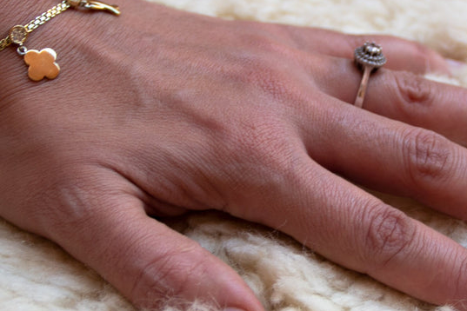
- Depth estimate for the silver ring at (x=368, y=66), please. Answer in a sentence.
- Looking through the camera, the silver ring at (x=368, y=66) is about 29.7cm away.
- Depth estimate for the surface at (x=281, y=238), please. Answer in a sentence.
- Looking through the camera, the surface at (x=281, y=238) is about 26.9cm away.
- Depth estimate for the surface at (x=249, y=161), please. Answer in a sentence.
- Looking through the camera, the surface at (x=249, y=161) is about 26.4cm away.
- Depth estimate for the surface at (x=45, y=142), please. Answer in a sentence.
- Looking through the camera, the surface at (x=45, y=142) is about 26.0cm away.
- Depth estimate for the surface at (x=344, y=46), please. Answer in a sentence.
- Looking through the camera, the surface at (x=344, y=46) is about 31.6cm away.
